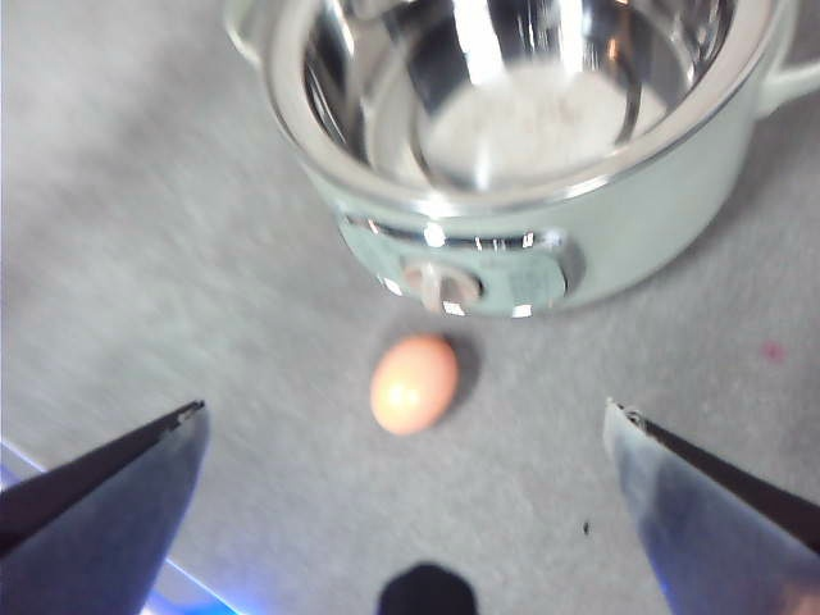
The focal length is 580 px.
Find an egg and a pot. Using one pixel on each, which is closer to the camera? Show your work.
Egg: pixel (414, 385), depth ≈ 30.9 cm
Pot: pixel (514, 156), depth ≈ 35.7 cm
Comparison: 30.9 < 35.7
Answer: egg
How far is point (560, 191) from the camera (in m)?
0.219
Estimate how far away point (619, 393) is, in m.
0.313
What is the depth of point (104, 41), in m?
0.545
